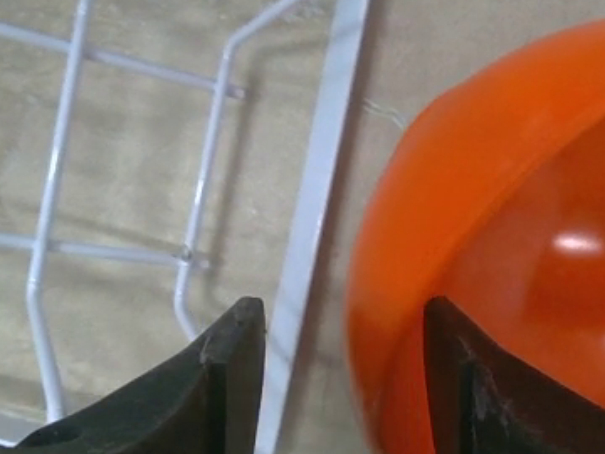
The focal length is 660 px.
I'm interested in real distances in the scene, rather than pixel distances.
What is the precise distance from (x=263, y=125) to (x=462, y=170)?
0.085 metres

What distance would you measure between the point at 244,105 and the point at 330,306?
0.203ft

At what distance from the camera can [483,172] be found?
11.1cm

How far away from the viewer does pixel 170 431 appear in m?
0.078

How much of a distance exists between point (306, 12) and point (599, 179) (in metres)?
0.091

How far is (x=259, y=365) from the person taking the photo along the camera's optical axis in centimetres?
12.7

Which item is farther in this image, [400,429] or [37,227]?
[37,227]

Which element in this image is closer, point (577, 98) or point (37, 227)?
point (577, 98)

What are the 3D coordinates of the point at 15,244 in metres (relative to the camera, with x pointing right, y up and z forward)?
(-0.084, -0.005, 0.200)

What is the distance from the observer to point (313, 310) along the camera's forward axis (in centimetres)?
18.7

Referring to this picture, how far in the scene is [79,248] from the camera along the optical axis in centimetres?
19.6

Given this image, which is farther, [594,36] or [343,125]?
[343,125]

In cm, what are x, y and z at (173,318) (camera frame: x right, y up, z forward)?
(-3.7, -2.7, 19.4)

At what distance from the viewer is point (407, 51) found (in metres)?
0.182

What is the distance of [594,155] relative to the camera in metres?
0.163

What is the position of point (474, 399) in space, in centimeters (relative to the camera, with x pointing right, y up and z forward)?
(2.4, -2.4, 8.8)

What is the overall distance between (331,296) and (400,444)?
53mm

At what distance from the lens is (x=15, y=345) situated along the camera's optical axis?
0.201 metres

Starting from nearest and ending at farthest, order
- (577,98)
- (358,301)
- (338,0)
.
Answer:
(577,98) → (358,301) → (338,0)

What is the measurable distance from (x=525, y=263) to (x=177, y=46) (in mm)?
114

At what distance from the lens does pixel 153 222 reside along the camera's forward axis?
0.194 m

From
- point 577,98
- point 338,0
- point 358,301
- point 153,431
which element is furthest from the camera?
point 338,0

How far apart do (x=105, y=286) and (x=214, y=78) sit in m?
0.068
